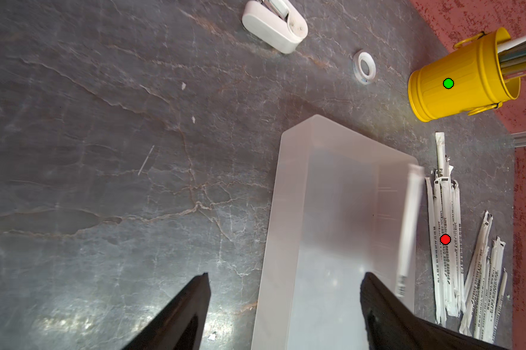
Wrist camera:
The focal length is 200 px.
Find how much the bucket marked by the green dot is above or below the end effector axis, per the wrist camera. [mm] up 60 millimetres
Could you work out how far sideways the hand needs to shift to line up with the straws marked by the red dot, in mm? right 310 millimetres
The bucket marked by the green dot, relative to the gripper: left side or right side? right
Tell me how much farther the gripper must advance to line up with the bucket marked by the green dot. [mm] 274 millimetres
